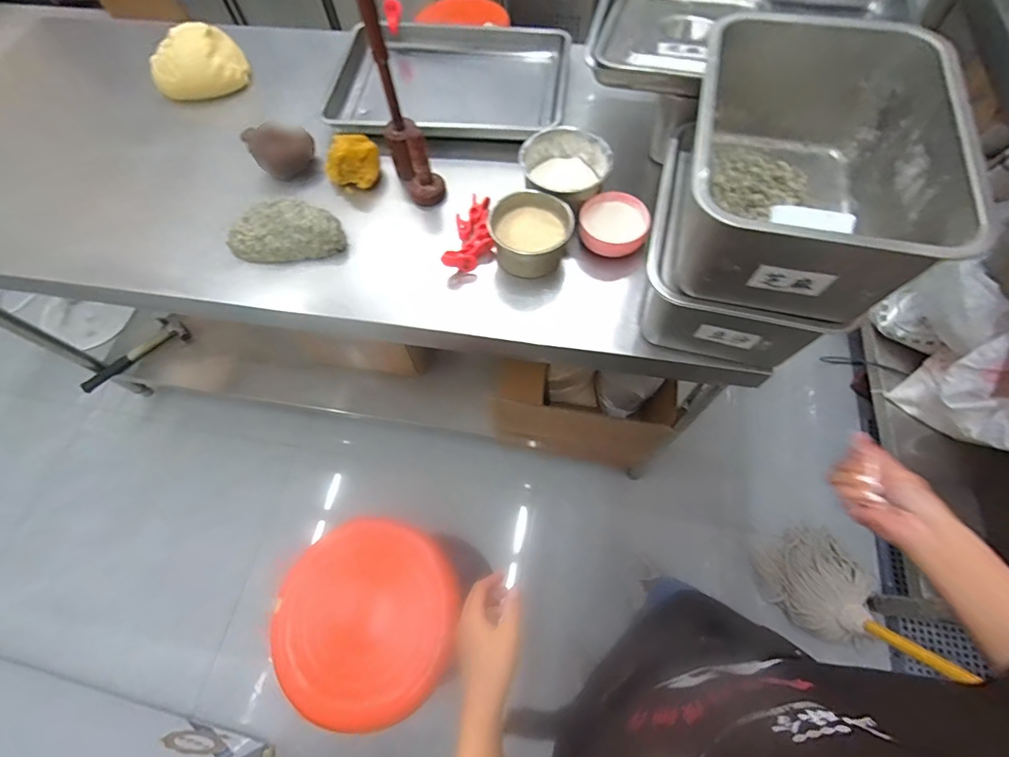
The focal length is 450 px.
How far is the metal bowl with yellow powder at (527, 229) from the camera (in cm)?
76.7
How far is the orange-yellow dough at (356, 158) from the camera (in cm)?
86.3
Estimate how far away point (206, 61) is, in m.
0.96
